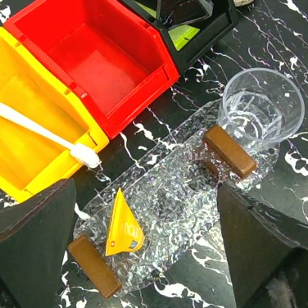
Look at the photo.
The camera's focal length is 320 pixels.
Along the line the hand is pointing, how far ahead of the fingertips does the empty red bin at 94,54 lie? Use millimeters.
308 mm
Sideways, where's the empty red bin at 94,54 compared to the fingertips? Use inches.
3.0 in left
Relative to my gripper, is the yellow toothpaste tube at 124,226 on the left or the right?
Left
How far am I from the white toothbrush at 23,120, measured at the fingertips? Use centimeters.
28.8 cm
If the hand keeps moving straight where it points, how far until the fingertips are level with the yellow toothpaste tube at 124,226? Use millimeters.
30 mm
